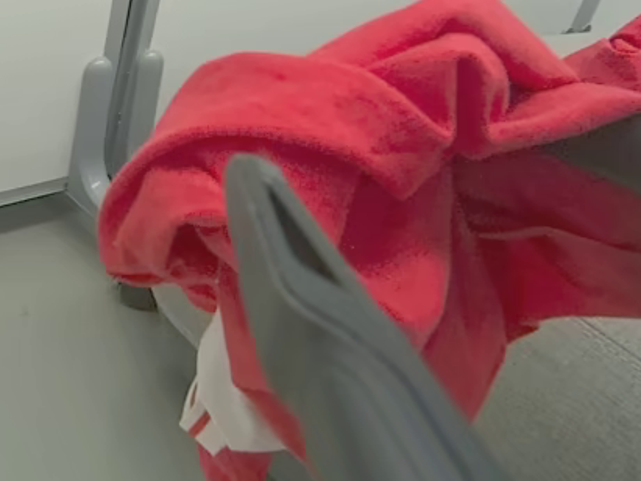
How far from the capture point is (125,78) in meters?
0.908

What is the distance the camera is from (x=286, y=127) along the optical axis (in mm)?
163

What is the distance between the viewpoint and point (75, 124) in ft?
2.895

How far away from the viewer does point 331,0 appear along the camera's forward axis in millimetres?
1093

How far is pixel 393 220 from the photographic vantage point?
0.178m

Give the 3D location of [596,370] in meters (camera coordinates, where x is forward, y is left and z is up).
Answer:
(0.474, -0.143, -0.067)

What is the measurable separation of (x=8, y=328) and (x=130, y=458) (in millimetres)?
201

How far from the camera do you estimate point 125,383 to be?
2.605 feet

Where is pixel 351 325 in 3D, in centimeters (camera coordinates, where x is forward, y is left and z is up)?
(7.9, -0.3, -0.8)

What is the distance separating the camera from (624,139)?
8.24 inches

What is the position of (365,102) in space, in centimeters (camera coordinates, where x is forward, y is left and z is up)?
(16.8, -1.0, 2.9)

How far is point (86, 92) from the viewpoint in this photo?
0.863 metres

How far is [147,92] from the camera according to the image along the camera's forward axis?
3.059 feet
